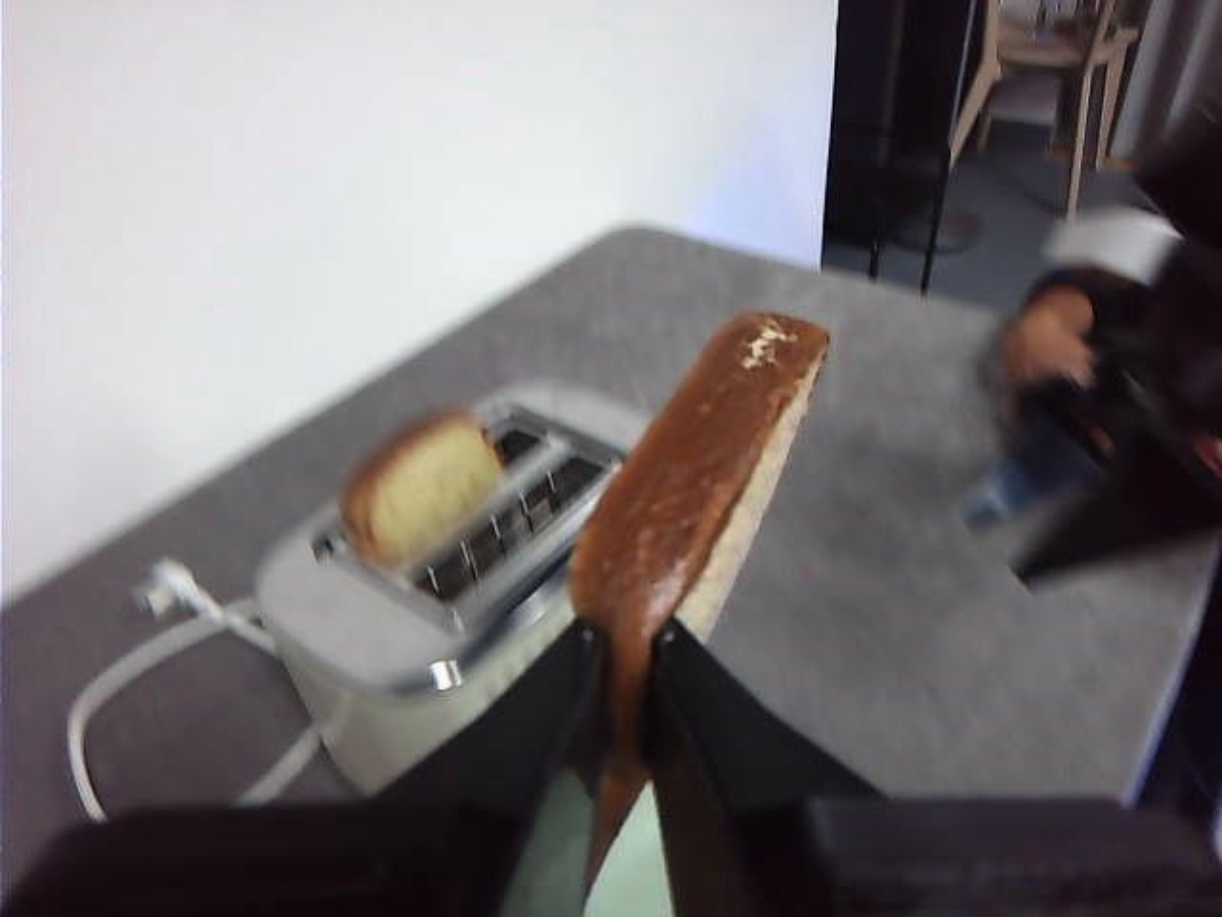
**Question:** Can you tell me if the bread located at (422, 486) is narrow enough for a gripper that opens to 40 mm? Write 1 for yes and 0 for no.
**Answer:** 0

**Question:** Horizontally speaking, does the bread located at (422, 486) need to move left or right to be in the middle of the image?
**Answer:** right

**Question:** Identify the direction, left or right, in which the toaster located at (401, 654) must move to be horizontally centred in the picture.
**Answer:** right

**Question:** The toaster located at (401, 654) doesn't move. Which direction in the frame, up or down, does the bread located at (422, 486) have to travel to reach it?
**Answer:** down

